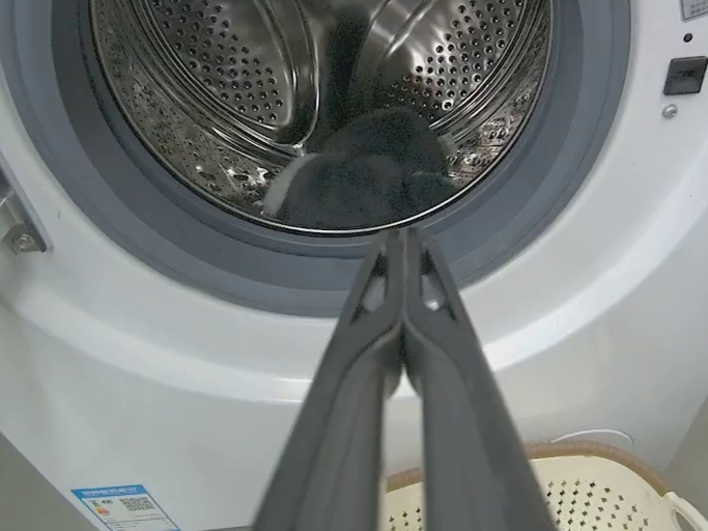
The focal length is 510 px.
(1) Tell me whether the spot at pixel [81, 319] is closer to the camera than the spot at pixel [176, 469].
Solution: yes
(2) What's the length of the vector from the spot at pixel [561, 425] to the spot at pixel [612, 133], in meters? Reply in plain English.
Solution: About 0.284 m, straight-line.
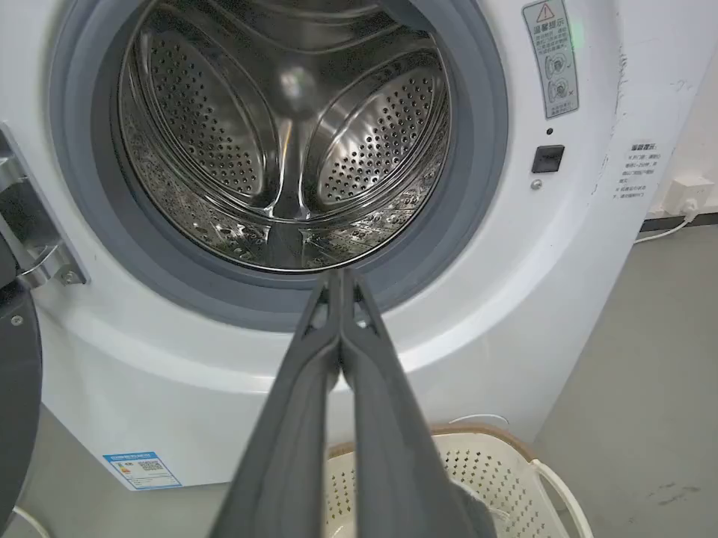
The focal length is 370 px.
(3) Tell me whether the spot at pixel [655, 87] is closer to the camera than the spot at pixel [54, 323].
Solution: yes
(4) What's the length of the vector from the spot at pixel [98, 131] to the spot at pixel [533, 421], in meters? Reply in plain English.
Solution: About 0.594 m, straight-line.
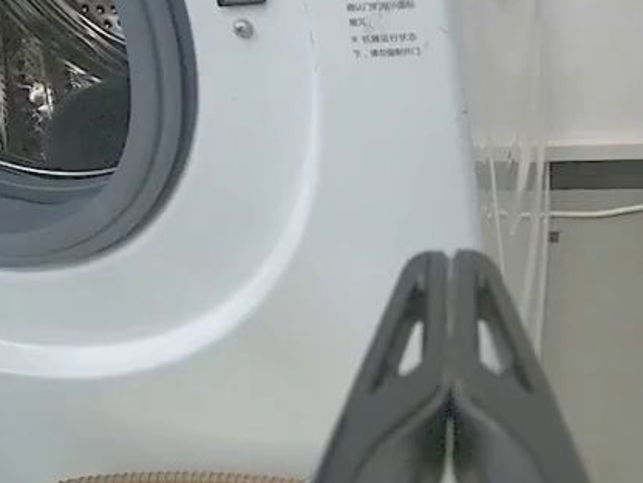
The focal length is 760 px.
(5) Tell me whether the spot at pixel [84, 28] is closer to the camera than the spot at pixel [116, 133].
Solution: no
(6) What's the length of the vector from the spot at pixel [546, 285] to the spot at pixel [612, 147], in meters? Reply in plain English.
Solution: About 0.205 m, straight-line.
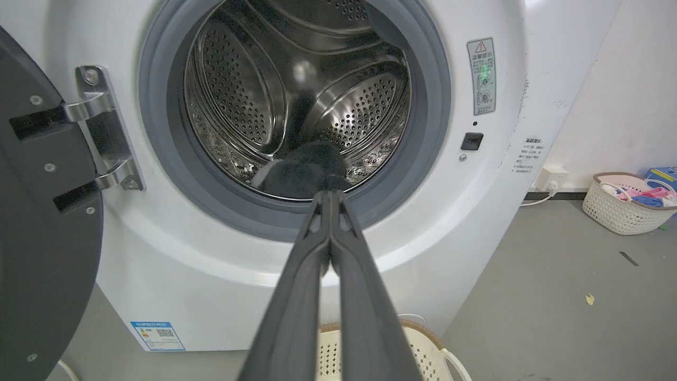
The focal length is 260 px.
(7) Tell me whether the spot at pixel [207, 162] is closer to the camera than the spot at pixel [417, 130].
Solution: no
(8) What's the length of the vector from the spot at pixel [330, 85] to the spot at pixel [538, 72], in meters? Reply in plain English.
Solution: About 0.456 m, straight-line.
